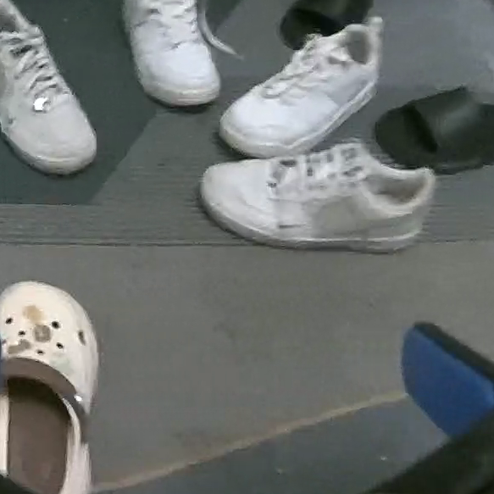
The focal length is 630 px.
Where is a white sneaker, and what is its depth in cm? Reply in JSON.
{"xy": [327, 80], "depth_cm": 82.6}
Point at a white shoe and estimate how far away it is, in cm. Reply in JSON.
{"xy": [336, 196], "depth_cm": 69.9}
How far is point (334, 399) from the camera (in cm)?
63.4
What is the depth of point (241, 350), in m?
0.661
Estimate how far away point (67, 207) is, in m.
0.753
